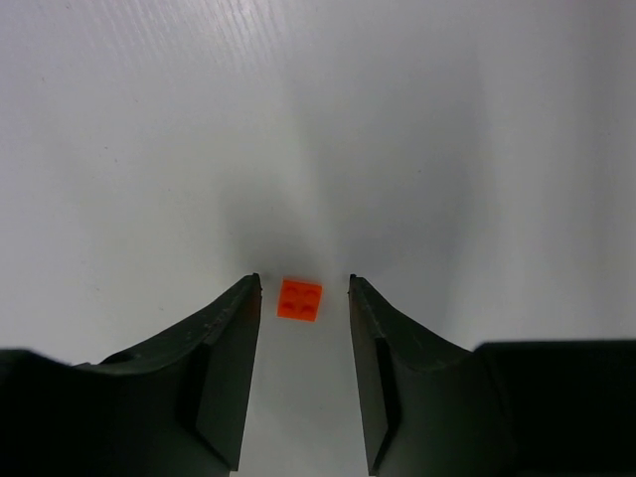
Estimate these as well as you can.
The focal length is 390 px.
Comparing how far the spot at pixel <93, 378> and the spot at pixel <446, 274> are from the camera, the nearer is the spot at pixel <93, 378>.
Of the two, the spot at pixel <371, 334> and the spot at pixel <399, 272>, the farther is the spot at pixel <399, 272>.
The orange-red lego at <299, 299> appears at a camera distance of 6.2 inches.
